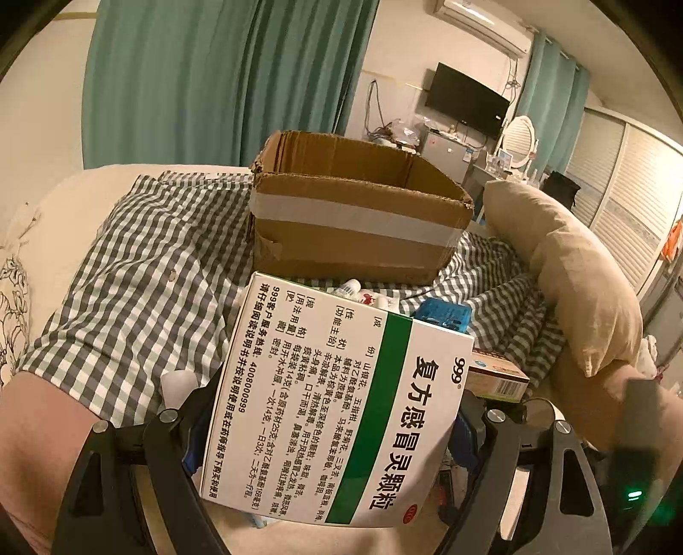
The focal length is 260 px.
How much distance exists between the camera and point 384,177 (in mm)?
458

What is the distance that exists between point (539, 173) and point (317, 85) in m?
2.128

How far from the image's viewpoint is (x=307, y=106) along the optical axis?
1708 mm

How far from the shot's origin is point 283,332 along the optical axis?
7.1 centimetres

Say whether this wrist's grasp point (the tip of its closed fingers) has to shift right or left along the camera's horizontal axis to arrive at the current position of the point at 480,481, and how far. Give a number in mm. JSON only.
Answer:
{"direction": "right", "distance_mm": 37}

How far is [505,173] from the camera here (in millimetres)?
1657

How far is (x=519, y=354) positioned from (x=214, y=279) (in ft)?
1.317

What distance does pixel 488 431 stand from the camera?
2.51 inches

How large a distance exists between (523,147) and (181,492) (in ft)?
8.773

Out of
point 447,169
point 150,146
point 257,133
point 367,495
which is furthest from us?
point 257,133

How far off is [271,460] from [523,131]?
103.89 inches

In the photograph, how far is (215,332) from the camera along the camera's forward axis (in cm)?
24.1

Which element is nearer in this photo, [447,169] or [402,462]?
[402,462]

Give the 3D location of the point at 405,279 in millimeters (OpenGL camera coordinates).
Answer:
(103, 18, -357)

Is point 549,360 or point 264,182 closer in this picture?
point 264,182

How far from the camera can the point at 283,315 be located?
0.072 meters

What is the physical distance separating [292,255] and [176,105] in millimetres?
1303

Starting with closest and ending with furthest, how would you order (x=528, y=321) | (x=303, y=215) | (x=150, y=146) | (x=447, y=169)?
(x=303, y=215)
(x=528, y=321)
(x=150, y=146)
(x=447, y=169)

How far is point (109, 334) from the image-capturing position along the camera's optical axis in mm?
153

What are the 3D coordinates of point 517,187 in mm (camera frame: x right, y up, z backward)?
(429, 243, -461)

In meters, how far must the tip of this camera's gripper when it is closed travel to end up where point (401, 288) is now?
0.254

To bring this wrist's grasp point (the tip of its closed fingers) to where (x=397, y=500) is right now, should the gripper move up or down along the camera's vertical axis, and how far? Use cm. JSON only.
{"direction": "down", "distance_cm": 3.2}

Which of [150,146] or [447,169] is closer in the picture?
[150,146]

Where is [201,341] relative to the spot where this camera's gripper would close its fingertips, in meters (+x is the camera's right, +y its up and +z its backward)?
(-0.126, -0.013, -0.099)

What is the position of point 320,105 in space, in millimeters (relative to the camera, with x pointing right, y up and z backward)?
(-87, 1477, -1696)

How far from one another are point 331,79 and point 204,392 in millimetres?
2248

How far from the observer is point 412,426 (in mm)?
70
